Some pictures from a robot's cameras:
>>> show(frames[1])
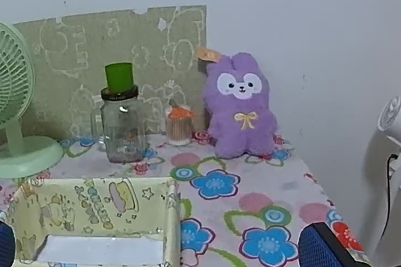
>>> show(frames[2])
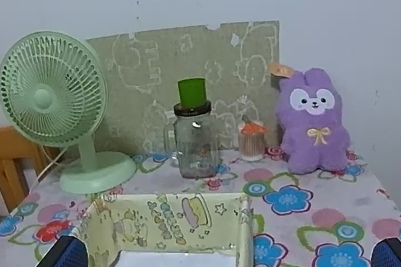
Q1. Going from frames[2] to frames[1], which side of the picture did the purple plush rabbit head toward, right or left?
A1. left

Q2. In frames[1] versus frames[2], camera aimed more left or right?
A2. right

